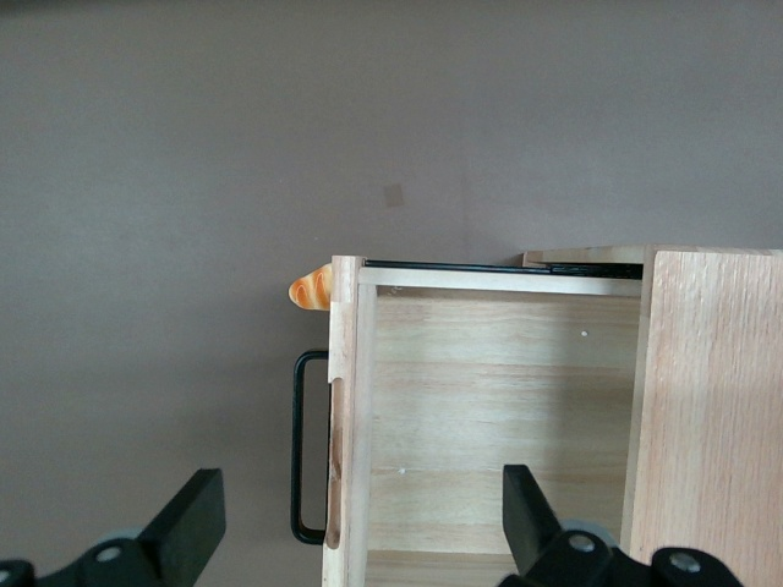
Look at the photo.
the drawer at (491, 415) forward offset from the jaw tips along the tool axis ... 0.26 meters
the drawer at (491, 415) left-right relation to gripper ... right
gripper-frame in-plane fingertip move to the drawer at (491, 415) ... right by 0.10 meters and down by 0.10 meters
